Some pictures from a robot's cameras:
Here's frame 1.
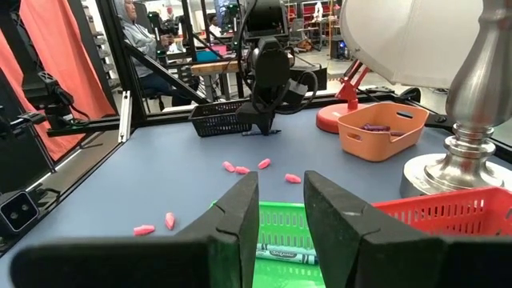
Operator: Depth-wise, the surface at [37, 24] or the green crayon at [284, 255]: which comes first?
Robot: green crayon at [284, 255]
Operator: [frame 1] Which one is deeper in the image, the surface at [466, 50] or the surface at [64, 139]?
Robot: surface at [64, 139]
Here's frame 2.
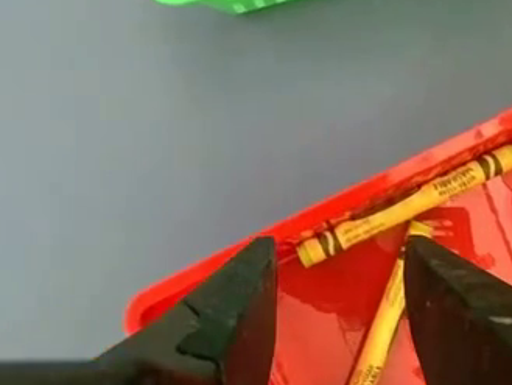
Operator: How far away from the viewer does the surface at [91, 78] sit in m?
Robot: 0.192
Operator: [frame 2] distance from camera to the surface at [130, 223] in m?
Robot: 0.192
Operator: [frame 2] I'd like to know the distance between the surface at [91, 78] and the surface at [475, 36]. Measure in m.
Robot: 0.141
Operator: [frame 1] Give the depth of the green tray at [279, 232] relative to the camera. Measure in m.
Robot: 0.281
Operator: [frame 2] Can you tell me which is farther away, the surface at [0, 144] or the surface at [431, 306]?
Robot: surface at [0, 144]
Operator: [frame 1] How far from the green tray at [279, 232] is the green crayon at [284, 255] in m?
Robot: 0.025
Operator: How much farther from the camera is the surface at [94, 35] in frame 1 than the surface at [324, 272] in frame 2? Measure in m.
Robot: 3.208
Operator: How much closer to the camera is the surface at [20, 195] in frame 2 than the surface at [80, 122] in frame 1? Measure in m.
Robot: 0.598
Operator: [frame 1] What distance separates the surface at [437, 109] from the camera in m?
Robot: 0.642
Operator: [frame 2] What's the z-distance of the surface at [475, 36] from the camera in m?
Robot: 0.172
